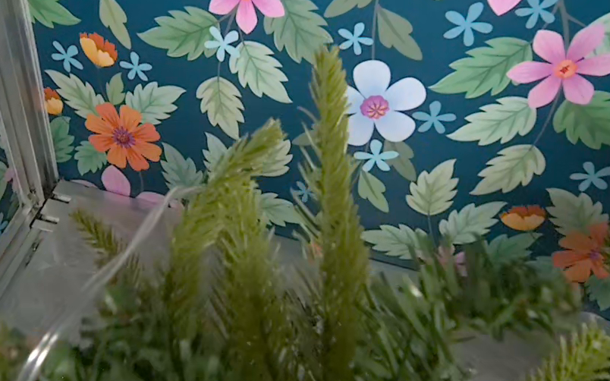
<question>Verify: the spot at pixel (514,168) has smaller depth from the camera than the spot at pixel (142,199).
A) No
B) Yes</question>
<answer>B</answer>
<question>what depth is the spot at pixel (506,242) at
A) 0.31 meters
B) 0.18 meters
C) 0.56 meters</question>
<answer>C</answer>
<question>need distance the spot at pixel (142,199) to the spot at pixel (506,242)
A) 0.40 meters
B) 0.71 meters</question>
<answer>A</answer>
